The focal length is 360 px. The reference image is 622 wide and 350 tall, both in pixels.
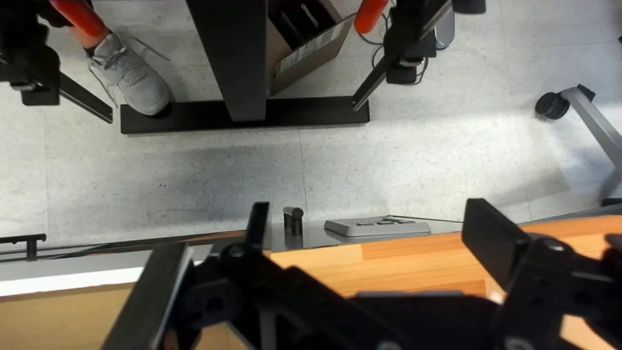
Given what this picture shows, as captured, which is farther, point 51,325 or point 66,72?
point 66,72

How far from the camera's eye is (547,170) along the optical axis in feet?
3.353

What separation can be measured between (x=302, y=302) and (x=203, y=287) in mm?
39

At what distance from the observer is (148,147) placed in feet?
2.959

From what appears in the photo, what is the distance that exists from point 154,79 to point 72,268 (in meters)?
0.578

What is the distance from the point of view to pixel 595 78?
1064 millimetres

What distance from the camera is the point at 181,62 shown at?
927 mm

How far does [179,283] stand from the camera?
3.83 inches

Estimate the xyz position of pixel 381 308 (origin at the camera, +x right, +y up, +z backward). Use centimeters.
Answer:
(1.7, -3.2, -8.5)

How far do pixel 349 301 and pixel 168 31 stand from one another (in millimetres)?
1010

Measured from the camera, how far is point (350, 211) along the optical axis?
3.104 ft

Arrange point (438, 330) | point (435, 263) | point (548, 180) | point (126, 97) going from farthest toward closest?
point (548, 180) → point (126, 97) → point (435, 263) → point (438, 330)

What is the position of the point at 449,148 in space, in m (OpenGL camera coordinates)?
(0.386, 0.075, -0.994)

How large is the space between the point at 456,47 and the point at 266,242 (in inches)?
41.86

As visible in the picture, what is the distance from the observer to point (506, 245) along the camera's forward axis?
12.9 centimetres

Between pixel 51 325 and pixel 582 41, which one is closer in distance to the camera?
pixel 51 325

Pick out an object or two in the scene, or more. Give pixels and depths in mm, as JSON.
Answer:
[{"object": "black box", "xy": [305, 24], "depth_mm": 807}, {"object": "table", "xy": [413, 262], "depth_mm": 351}]

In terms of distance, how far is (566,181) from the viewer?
3.364 ft
